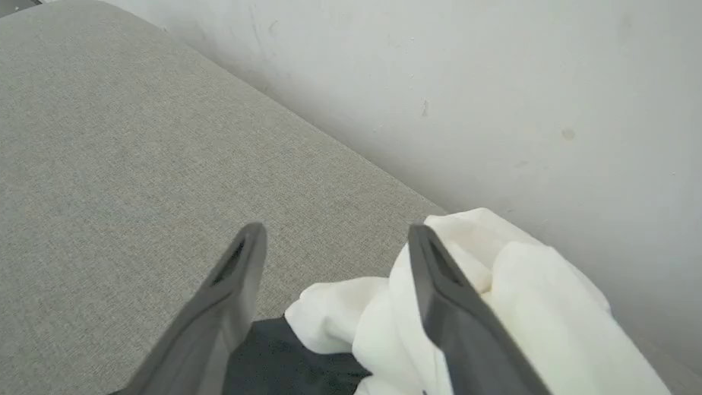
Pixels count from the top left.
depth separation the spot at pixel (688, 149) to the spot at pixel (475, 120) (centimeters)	9.0
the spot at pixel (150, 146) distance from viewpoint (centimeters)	29.7
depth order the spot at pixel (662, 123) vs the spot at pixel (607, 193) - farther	spot at pixel (607, 193)
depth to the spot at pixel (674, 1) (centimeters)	19.4
